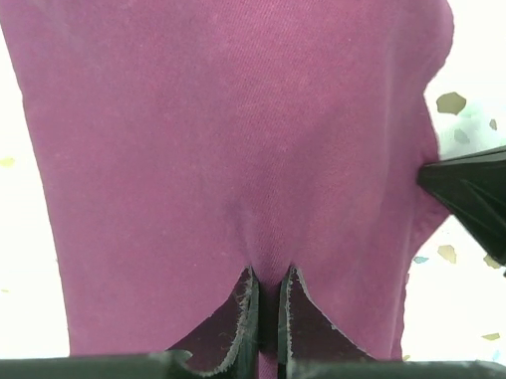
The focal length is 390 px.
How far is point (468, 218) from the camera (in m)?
0.240
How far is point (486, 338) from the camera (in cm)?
32.1
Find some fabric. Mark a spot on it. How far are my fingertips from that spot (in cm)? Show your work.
Where the fingertips would meet: at (276, 269), depth ~ 14.8 cm
Fabric: at (313, 136), depth ~ 13.0 cm
Forward = object depth - fingertip depth = 13.0 - 14.8 = -1.8 cm
Right of the fingertips ~ 1.3 cm
Down from the fingertips ~ -4.7 cm
Total distance = sqrt(forward**2 + right**2 + down**2) = sqrt((-1.8)**2 + 1.3**2 + (-4.7)**2) = 5.2 cm
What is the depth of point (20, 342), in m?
0.278
